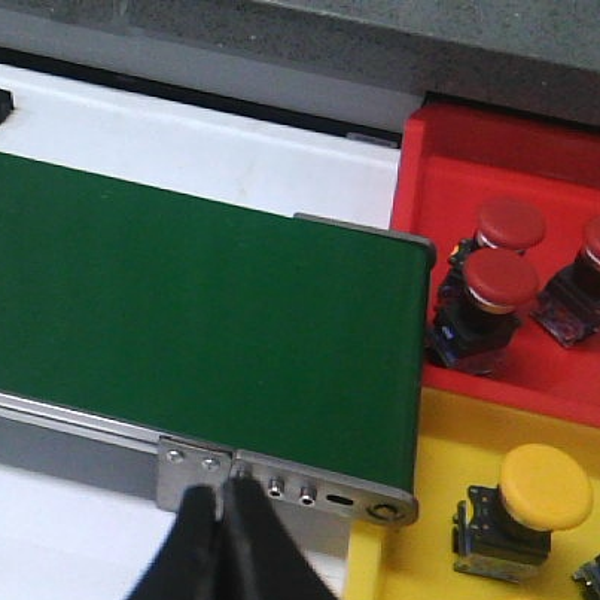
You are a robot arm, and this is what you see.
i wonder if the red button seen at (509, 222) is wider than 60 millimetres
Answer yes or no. No.
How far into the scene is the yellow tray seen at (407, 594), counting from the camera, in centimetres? 34.8 centimetres.
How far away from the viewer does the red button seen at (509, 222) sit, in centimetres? 39.8 centimetres.
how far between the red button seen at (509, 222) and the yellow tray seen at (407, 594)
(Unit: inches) 8.0 inches.
